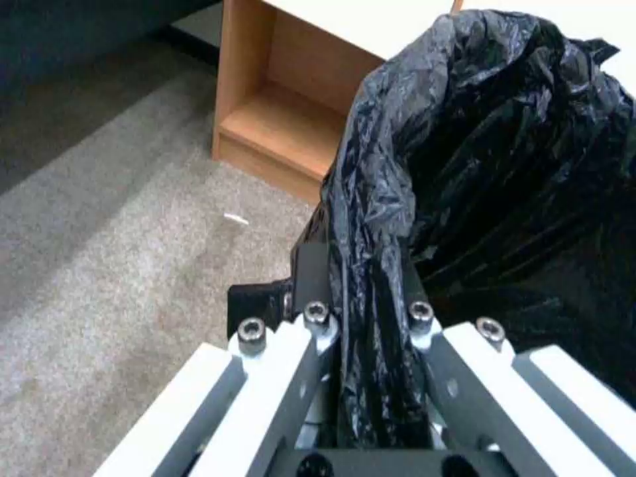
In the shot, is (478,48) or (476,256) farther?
(476,256)

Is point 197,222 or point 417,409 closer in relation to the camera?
point 417,409

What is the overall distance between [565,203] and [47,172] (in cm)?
72.9

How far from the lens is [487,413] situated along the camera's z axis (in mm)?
69

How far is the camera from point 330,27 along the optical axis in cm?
56.0

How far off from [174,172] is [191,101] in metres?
0.255

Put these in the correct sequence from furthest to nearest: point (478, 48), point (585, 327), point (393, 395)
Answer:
point (585, 327)
point (478, 48)
point (393, 395)

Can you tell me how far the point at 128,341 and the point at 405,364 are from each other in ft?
1.483

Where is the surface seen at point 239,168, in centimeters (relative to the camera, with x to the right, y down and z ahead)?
(-17.6, -11.7, 73.5)

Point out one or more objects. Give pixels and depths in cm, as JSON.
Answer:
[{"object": "bunched liner", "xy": [477, 166], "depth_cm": 17.6}]

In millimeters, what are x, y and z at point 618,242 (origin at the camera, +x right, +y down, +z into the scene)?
(176, 2, 187)

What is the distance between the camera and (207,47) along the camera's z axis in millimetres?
1014

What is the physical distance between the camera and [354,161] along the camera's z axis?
12.3 centimetres

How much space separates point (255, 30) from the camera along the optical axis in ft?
2.389

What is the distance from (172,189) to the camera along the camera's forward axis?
0.631m

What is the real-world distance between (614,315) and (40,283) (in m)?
0.617

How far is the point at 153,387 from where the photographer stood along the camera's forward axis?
408mm

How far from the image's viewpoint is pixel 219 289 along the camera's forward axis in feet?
1.719
